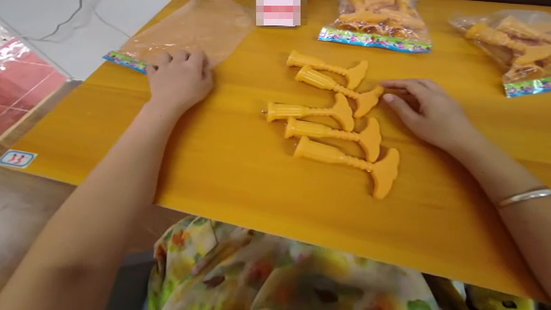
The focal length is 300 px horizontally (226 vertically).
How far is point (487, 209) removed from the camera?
0.34m

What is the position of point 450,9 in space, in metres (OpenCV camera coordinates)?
(0.304, -0.326, 0.459)

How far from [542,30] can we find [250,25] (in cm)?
44.4

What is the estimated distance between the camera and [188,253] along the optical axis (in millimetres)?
594

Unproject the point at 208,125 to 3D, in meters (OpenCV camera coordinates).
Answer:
(-0.088, -0.052, 0.388)

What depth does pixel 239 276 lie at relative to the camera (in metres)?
0.49

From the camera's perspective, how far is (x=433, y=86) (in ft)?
1.17

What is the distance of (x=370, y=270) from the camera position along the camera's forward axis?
1.502 ft

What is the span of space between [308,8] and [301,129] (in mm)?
347

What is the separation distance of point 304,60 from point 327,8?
0.20 meters

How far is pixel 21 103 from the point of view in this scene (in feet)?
5.06

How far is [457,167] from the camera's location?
0.35m

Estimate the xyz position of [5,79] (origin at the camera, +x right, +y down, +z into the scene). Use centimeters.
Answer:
(-157.2, -56.9, 161.8)

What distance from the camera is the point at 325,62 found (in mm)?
414

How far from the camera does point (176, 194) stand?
1.170ft

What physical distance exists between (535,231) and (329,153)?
0.19 m
